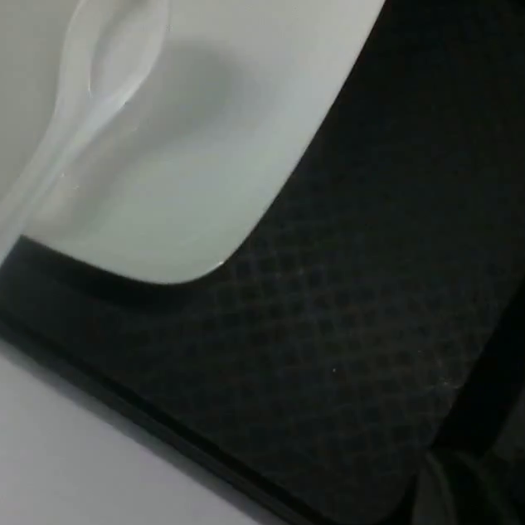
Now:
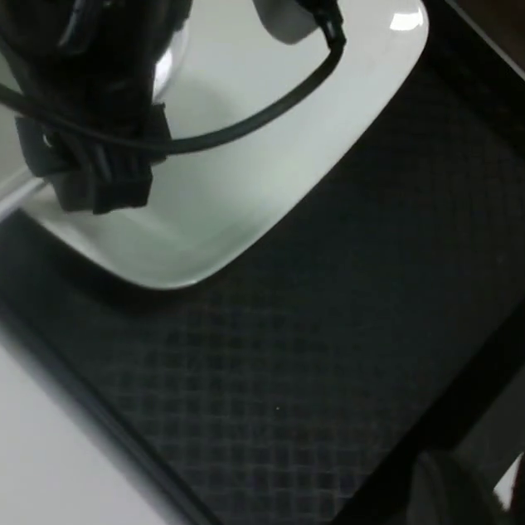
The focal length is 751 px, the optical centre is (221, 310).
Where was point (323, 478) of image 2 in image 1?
[397, 432]
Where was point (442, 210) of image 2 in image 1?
[467, 105]
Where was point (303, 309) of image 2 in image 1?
[338, 259]
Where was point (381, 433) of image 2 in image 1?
[448, 369]
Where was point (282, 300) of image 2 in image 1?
[314, 254]
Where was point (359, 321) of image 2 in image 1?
[401, 255]
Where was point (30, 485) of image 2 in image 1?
[103, 512]
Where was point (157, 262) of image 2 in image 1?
[172, 254]
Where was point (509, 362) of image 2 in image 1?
out of view
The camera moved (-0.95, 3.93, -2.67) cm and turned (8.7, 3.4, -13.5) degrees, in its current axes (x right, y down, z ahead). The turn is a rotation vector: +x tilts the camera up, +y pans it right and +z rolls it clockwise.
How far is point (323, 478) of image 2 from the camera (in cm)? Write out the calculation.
Match in image 1: (397, 432)
Lens distortion: small
With the camera's turn undone = (397, 432) rotated by (-8.7, -3.4, 13.5) degrees = (309, 584)
Disparity in y = 584 − 478 = 106 px
Pixels from centre = 584 − 310 = 274 px
Depth = (focal length × move down − pixels from centre × move ahead) / disparity = (751 × 3.93 − 274 × (-2.67)) / 106 = (2951.43 − (-731.58)) / 106 = 3683.01 / 106 = 34.7 cm
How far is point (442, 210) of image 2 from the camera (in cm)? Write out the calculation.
Match in image 1: (467, 105)
Lens distortion: small
With the camera's turn undone = (467, 105) rotated by (-8.7, -3.4, 13.5) degrees = (440, 280)
Disparity in y = 280 − 210 = 70 px
Pixels from centre = 280 − 310 = -30 px
Depth = (focal length × move down − pixels from centre × move ahead) / disparity = (751 × 3.93 − (-30) × (-2.67)) / 70 = (2951.43 − 80.1) / 70 = 2871.33 / 70 = 41.0 cm
